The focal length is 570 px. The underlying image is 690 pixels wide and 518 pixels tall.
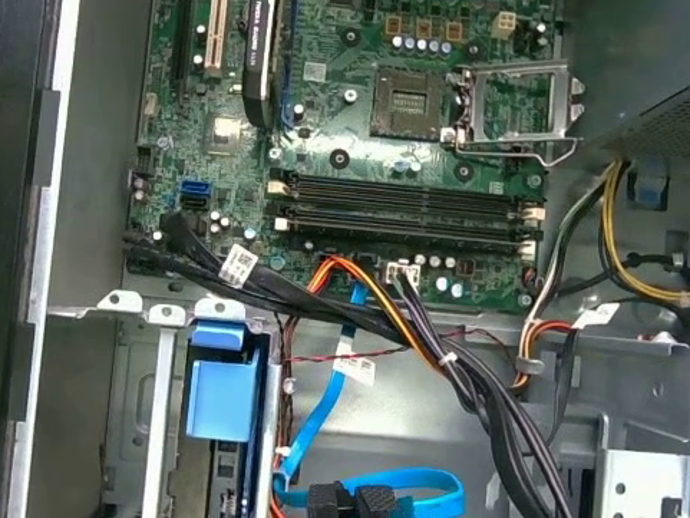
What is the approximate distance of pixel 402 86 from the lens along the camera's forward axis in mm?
351

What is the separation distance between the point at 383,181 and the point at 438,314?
87mm

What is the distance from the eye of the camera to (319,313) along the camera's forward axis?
10.87 inches

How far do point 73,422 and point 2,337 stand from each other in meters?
0.120

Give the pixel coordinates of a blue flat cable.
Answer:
[435, 511]

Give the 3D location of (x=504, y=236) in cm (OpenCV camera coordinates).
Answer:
(9.1, -1.3, 33.5)

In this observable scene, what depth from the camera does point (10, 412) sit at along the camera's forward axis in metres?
0.172

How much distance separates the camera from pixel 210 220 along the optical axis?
33.2 cm

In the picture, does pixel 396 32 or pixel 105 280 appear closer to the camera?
pixel 105 280

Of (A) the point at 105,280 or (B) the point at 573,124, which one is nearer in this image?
(A) the point at 105,280

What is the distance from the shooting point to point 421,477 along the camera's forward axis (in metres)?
0.218

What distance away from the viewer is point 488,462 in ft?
1.158

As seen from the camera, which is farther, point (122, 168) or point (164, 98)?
point (164, 98)

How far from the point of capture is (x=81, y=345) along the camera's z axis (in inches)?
10.87

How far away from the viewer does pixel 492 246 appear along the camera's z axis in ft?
1.086

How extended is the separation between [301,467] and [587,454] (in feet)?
0.573

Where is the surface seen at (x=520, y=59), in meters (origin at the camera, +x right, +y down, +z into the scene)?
(0.106, -0.121, 0.359)

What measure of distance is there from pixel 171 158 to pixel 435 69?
0.549 ft
